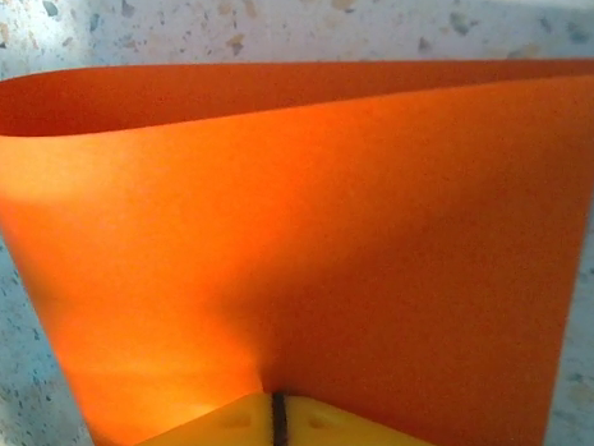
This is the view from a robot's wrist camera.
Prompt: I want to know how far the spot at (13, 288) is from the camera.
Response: 133 mm.

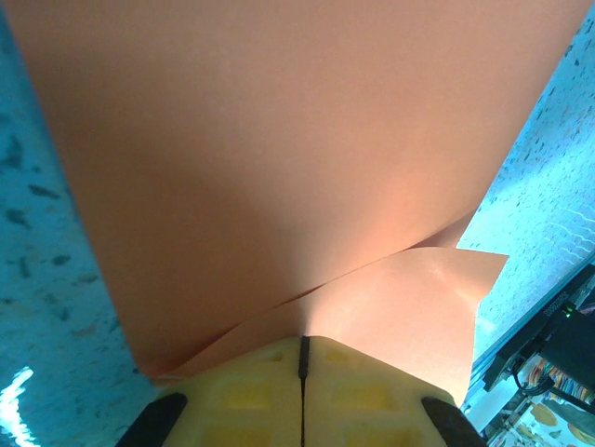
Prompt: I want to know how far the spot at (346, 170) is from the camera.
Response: 69 mm.

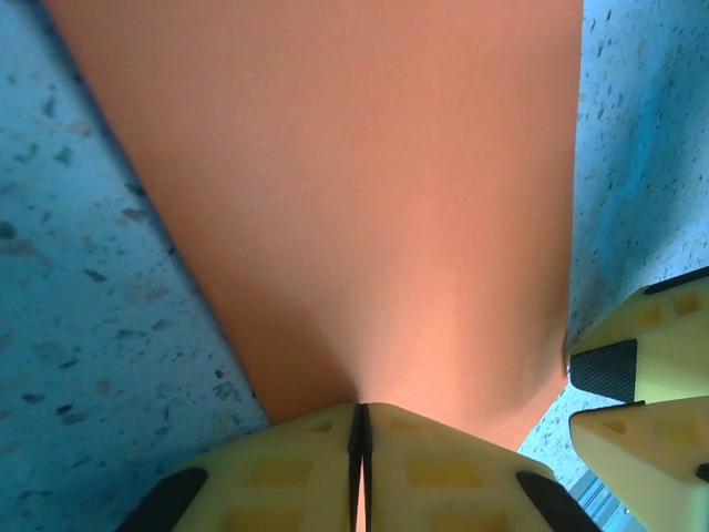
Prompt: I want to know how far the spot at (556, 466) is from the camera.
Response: 193 mm.

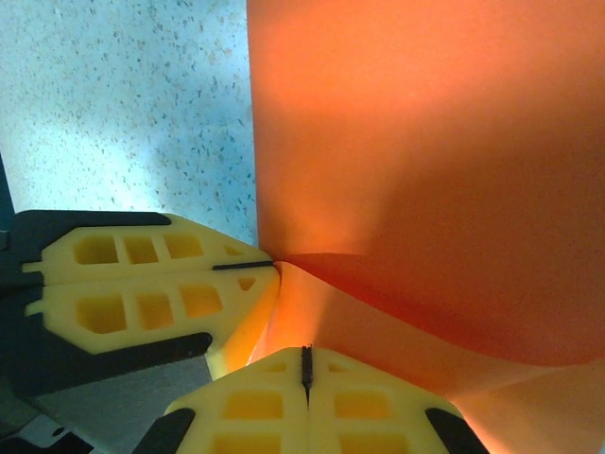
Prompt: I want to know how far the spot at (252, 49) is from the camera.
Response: 109 mm.

